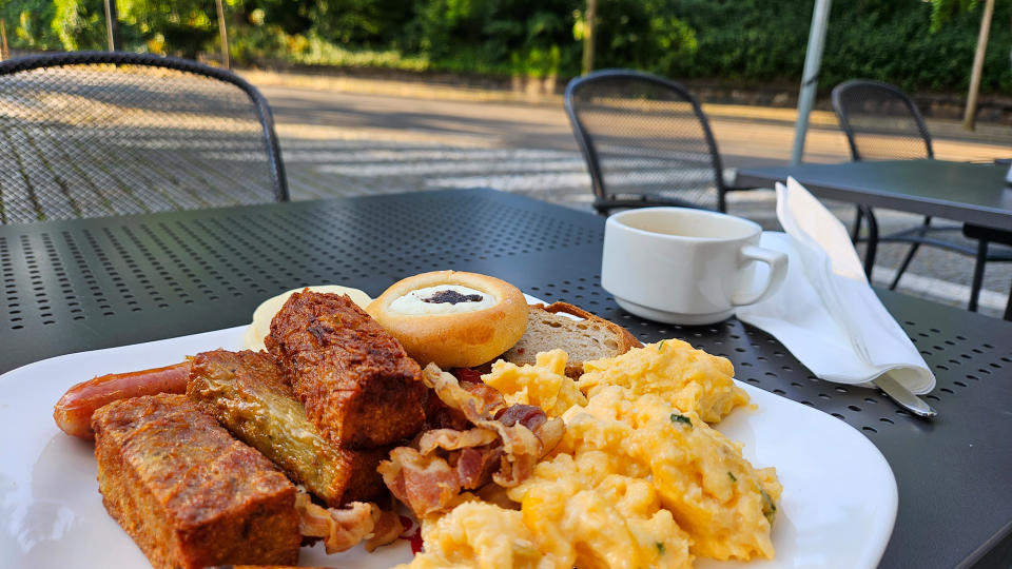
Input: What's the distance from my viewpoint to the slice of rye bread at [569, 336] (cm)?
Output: 48.5
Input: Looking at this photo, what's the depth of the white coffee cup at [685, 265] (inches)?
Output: 19.7
